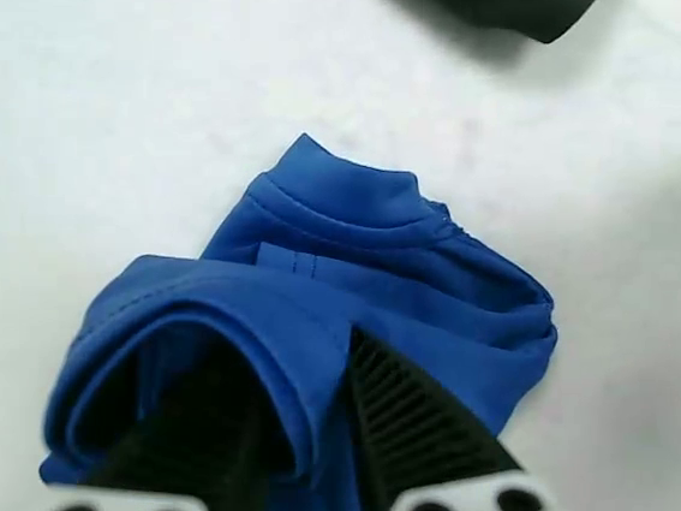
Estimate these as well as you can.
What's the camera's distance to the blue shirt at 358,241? Depth: 0.148 metres.
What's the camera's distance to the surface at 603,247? Depth: 0.162 metres.
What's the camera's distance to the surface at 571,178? Depth: 0.159 metres.
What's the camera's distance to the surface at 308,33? Depth: 0.158 metres.
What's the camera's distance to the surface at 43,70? Depth: 0.170 metres.
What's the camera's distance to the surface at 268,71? Depth: 0.162 metres.
